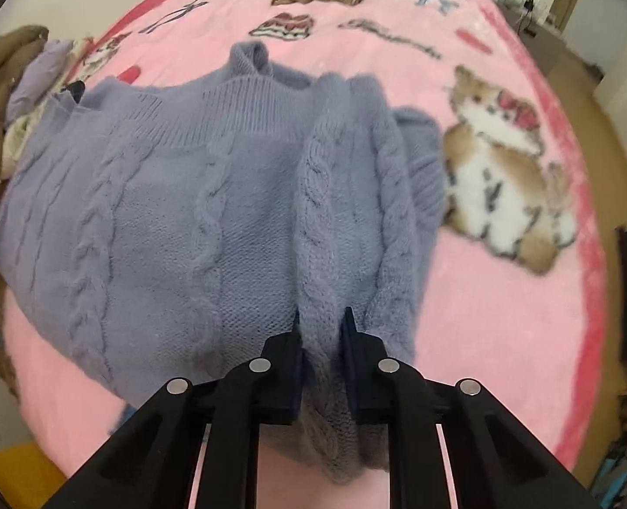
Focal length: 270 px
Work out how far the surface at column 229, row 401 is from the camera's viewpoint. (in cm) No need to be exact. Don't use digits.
Six centimetres.
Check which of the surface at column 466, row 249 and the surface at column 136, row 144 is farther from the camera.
The surface at column 466, row 249.
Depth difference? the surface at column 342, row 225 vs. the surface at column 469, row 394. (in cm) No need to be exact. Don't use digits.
Seven centimetres.
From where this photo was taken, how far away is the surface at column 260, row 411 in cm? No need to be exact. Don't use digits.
Seven centimetres.
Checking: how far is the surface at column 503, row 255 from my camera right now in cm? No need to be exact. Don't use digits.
Eighteen centimetres.
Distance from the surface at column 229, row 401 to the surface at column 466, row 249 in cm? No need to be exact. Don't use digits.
Nineteen centimetres.
